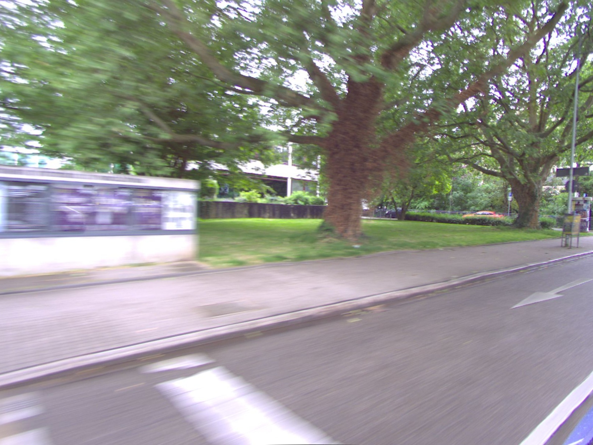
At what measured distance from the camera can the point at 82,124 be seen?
841 centimetres

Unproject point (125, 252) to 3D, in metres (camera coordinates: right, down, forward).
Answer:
(-3.47, 0.59, 7.64)

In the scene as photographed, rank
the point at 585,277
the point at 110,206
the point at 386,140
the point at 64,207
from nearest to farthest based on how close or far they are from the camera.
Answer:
the point at 64,207 → the point at 110,206 → the point at 585,277 → the point at 386,140

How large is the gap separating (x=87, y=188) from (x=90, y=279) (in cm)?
181

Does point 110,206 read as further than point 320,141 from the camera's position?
No

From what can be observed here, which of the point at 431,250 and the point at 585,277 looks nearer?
the point at 585,277

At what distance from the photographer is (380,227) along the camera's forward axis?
74.5ft

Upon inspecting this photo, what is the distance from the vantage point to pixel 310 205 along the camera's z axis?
1369 inches

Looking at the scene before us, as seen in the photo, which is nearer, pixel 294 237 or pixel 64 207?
pixel 64 207

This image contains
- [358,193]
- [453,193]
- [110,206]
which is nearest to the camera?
[110,206]

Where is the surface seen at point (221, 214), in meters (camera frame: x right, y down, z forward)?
(-5.57, -0.60, 27.66)

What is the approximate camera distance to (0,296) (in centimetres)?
556

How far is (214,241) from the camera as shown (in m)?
12.1

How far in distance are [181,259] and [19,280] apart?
2884 mm

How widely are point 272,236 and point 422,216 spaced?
101ft

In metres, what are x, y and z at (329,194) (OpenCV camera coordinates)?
(1.16, -0.95, 12.84)

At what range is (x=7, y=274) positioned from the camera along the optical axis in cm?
651

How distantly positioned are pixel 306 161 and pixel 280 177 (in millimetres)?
28723

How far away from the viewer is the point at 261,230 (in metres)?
17.2

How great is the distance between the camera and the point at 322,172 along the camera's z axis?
13321 millimetres

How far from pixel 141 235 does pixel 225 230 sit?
9783mm

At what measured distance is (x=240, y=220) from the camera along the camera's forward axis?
84.8 feet

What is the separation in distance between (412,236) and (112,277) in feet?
42.2
